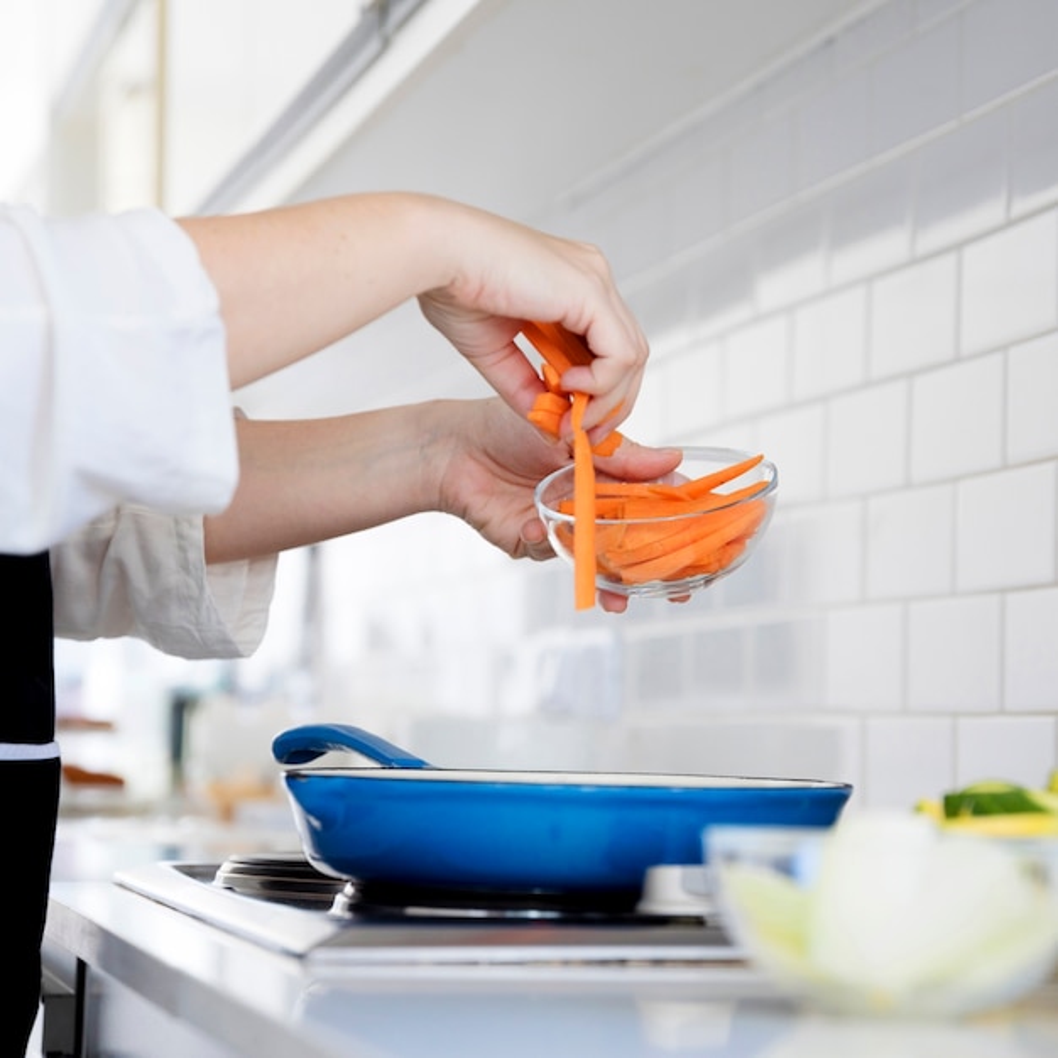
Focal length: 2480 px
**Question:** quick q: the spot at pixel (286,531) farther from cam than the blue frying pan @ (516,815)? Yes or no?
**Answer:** Yes

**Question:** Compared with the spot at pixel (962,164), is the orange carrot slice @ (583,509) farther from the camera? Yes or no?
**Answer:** No

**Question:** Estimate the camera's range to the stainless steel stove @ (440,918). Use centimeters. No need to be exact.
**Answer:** 124 cm

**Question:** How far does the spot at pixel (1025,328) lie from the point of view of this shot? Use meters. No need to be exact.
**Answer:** 1.80 m

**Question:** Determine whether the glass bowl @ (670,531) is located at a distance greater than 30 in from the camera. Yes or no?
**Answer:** Yes

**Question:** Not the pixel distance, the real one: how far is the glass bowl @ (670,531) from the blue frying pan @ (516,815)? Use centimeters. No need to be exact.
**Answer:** 27 cm

